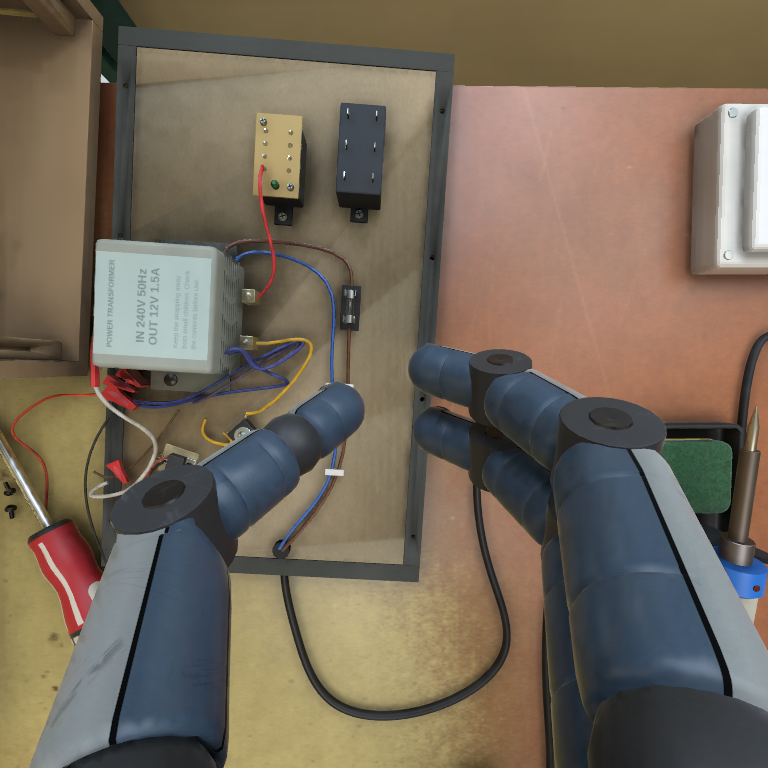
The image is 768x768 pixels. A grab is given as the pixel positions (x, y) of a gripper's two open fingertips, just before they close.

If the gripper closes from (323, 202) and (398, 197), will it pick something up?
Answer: Yes

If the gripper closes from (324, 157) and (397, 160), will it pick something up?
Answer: Yes

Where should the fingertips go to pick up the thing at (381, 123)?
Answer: [[320, 168], [400, 171]]

